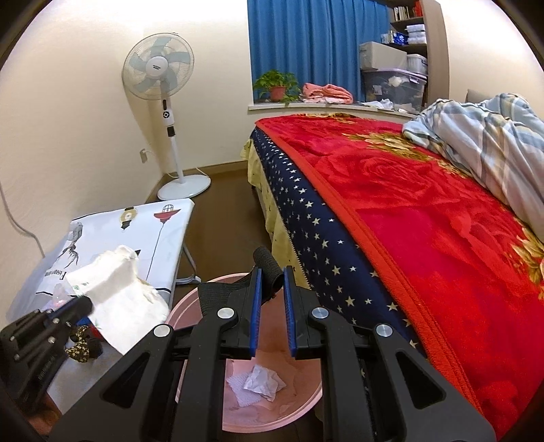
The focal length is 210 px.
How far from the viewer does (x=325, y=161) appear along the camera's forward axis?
0.375 m

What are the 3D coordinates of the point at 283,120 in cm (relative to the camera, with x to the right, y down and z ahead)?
(5.0, -44.6, 83.0)

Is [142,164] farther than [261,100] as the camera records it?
No

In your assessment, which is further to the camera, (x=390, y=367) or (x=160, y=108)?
(x=160, y=108)

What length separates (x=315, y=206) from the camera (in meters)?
0.295

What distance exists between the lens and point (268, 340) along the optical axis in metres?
0.436

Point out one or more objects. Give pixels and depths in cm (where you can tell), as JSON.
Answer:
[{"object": "pink bin", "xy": [306, 408]}, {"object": "black fabric strap", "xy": [269, 265], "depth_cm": 12.2}, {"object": "red blanket", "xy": [425, 221], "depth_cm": 20.6}]

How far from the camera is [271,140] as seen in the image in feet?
1.986

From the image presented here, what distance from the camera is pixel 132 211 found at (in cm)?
50.5

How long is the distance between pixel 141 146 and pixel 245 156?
0.713m

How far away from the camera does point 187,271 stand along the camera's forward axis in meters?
0.754

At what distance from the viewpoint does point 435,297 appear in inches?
5.14

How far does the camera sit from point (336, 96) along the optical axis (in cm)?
141.3

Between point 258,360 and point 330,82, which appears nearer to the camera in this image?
point 258,360

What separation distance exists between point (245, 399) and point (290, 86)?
6.522ft

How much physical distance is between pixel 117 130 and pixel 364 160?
1153 mm

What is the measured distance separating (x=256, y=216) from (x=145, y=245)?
76.0 cm

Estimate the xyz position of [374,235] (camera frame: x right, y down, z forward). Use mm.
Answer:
(112, 13, 208)
